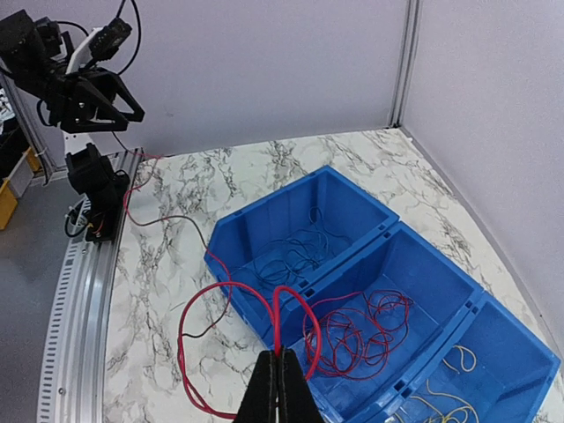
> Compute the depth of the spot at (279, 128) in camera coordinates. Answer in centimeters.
80.1 centimeters
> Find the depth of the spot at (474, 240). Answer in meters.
0.502 meters
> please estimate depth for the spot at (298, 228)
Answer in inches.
20.4 inches
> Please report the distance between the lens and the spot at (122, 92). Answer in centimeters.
34.5 centimeters
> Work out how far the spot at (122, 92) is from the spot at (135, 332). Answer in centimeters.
34.5 centimeters
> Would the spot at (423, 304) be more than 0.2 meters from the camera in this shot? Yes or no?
yes
